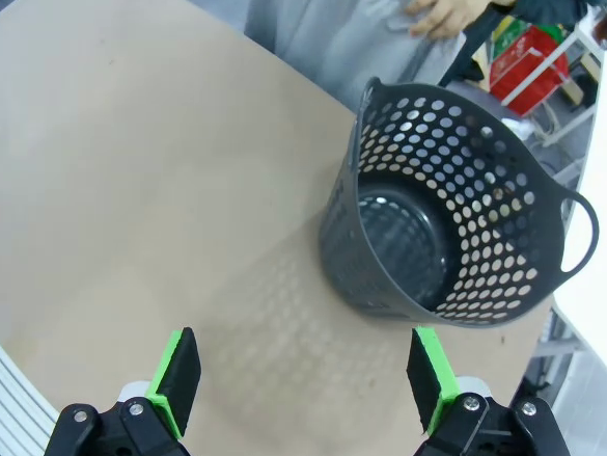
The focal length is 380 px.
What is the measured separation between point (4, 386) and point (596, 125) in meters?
1.487

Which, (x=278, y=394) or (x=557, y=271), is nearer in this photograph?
(x=557, y=271)

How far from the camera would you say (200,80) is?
53.5 centimetres

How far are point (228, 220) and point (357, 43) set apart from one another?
31.9 centimetres

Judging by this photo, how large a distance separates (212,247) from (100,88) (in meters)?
0.312

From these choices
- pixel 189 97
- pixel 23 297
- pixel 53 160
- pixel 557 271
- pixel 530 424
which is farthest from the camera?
pixel 189 97

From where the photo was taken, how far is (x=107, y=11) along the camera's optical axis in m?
0.544

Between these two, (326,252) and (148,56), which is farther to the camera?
(148,56)

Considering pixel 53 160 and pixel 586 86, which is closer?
pixel 53 160

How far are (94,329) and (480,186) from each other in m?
0.507

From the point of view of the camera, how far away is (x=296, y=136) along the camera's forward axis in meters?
0.539

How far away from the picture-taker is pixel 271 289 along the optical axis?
0.465m

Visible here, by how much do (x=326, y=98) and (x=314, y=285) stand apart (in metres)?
0.294

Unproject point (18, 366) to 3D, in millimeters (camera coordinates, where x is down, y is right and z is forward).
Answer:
(174, -365, 359)

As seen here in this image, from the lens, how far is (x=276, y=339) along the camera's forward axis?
0.448 metres

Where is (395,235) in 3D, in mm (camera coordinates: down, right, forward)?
(10, 129, 519)

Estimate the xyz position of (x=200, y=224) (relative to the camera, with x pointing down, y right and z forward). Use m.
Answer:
(-0.004, -0.131, 0.470)

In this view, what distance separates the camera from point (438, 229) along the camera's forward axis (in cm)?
53.0

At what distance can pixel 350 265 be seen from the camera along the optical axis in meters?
0.378

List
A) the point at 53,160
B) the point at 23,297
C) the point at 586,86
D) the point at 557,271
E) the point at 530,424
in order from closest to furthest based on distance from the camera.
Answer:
the point at 530,424
the point at 557,271
the point at 23,297
the point at 53,160
the point at 586,86

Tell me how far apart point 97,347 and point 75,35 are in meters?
0.518

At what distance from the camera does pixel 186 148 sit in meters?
0.497

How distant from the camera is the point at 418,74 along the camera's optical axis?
51.9cm
